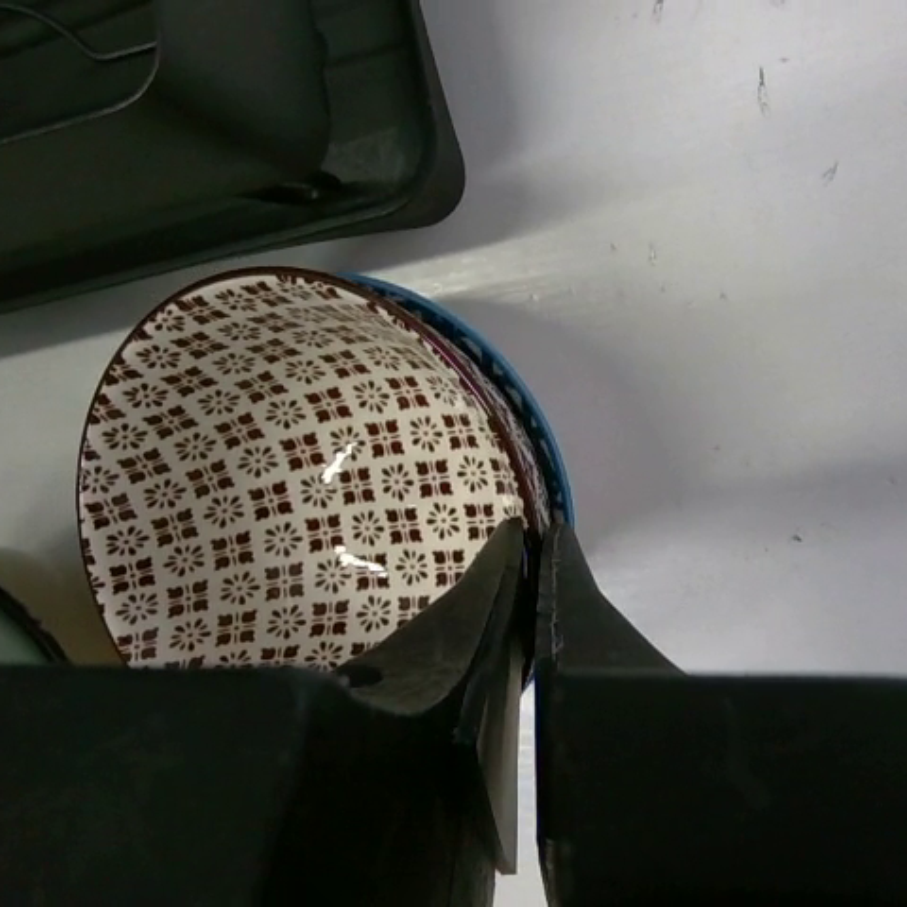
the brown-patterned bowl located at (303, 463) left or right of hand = left
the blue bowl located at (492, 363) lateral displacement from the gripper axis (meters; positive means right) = -0.01
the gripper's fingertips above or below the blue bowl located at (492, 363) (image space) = below
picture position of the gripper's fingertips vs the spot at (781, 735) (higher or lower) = higher
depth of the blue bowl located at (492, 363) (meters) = 0.15
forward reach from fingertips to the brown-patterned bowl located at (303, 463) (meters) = 0.03
